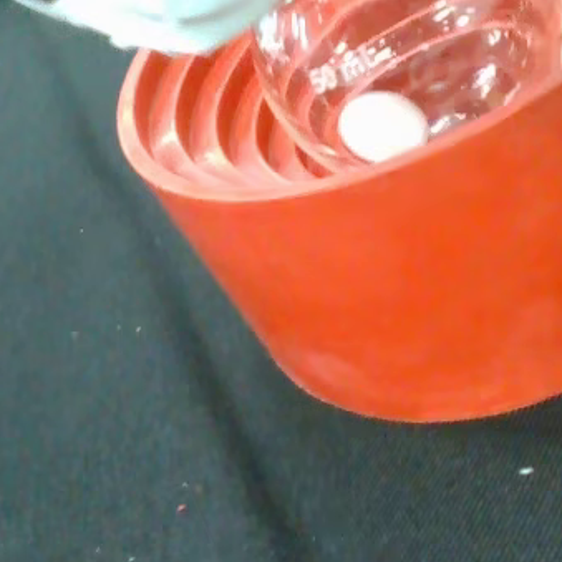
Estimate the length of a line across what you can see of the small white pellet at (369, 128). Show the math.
True span ≈ 1.3 cm
Edge pixels: (341, 139), (420, 109)
Span in the image = √((420 − 341)² + (139 − 109)²) = 85 px
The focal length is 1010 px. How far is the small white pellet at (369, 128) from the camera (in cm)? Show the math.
Depth = focal length × true span ÷ span in the image = 1010 × 1.3 ÷ 85 = 15.4 cm
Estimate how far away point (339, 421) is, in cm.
16.4
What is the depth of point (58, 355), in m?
0.211
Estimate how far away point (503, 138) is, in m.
0.119
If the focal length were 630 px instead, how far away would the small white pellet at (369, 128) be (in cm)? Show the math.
Depth = focal length × true span ÷ span in the image = 630 × 1.3 ÷ 85 = 9.6 cm
